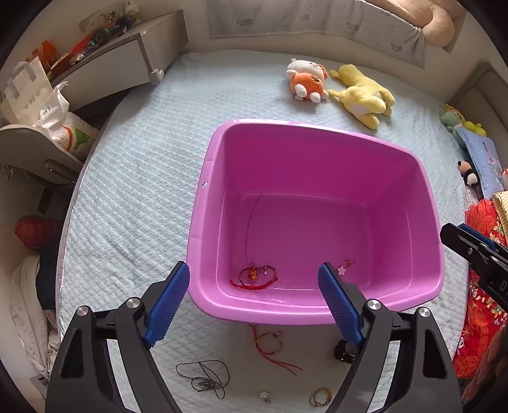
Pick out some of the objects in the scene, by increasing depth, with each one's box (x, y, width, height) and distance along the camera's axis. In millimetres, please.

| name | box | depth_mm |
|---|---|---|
| red bracelet | [249, 324, 54, 52] | 298 |
| red bracelet | [230, 265, 48, 25] | 355 |
| pink plastic bin | [187, 120, 257, 205] | 410 |
| yellow plush toy | [327, 64, 68, 66] | 453 |
| orange white plush toy | [286, 58, 42, 45] | 473 |

